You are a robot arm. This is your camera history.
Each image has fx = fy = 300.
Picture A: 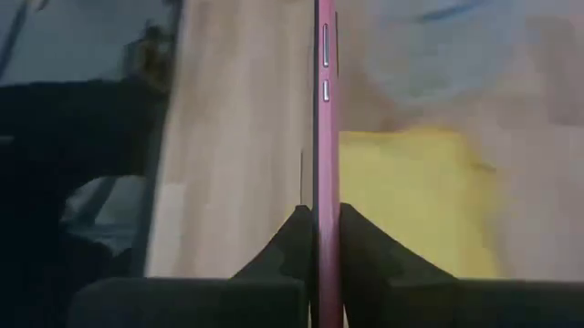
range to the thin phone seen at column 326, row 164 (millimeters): 100
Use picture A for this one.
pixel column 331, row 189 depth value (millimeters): 97
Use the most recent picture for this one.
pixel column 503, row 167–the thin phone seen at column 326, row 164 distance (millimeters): 194
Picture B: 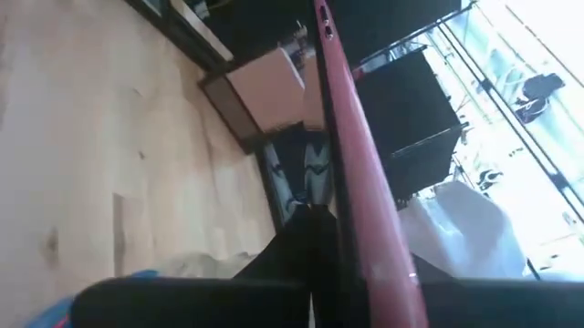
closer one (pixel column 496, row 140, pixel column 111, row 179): pixel column 111, row 179
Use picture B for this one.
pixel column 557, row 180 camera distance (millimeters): 2620
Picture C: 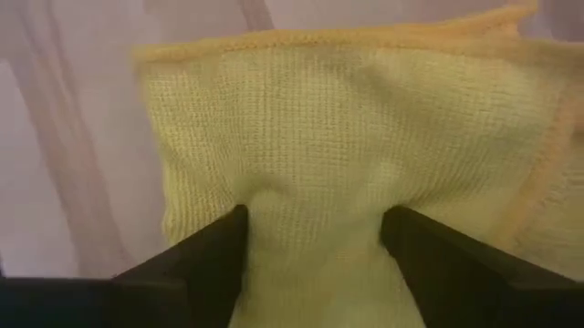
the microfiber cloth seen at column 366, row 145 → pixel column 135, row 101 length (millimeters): 70
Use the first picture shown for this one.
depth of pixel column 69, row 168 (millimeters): 342
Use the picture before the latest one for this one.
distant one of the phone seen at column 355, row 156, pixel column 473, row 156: pixel column 473, row 156
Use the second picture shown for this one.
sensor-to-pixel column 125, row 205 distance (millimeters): 291
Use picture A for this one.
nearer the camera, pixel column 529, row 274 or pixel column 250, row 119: pixel column 529, row 274
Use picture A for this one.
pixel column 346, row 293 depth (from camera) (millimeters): 81
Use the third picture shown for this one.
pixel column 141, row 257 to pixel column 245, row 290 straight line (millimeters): 35
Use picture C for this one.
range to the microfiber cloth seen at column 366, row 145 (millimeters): 89
